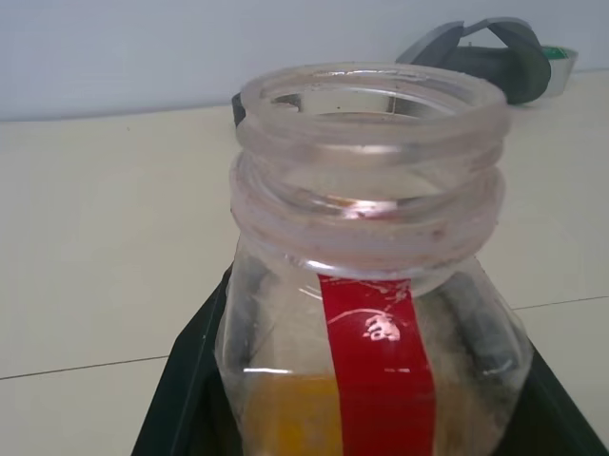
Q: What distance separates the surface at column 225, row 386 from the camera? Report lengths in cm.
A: Around 6.5cm.
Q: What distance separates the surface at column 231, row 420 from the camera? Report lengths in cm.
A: Around 6.6cm.
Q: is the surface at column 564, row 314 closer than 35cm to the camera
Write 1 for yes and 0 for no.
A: 1
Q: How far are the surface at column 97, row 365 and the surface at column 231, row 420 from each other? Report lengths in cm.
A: Around 16.8cm.
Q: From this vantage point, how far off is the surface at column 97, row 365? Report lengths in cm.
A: Around 19.7cm.
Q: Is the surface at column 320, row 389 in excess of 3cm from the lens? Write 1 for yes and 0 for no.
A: 1
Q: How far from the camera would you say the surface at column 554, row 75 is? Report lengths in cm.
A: Around 43.2cm.
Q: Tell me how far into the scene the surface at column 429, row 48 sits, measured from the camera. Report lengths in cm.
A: Around 43.0cm.
